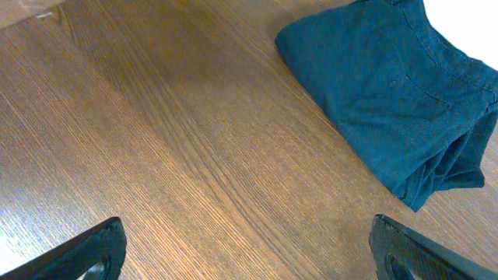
1. Estimate how far from the lens the navy garment at (403,92) is. (Unit: centimeters)
32.1
2. How far is the navy garment at (403,92) displaced sideways from the gripper fingers in centimeters? Use signs: + is left.
-19.6
